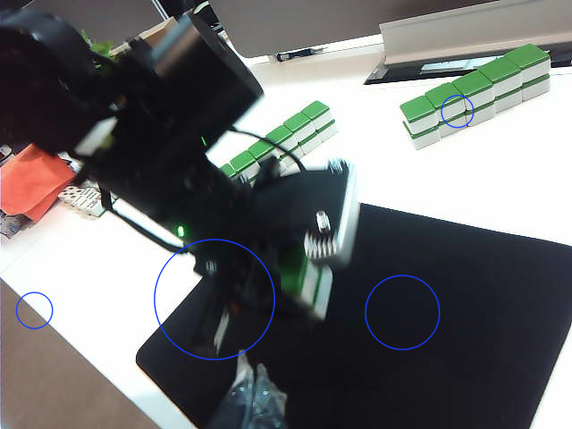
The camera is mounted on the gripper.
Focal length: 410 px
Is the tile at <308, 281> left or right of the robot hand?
right
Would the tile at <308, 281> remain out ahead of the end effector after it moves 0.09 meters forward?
Yes.
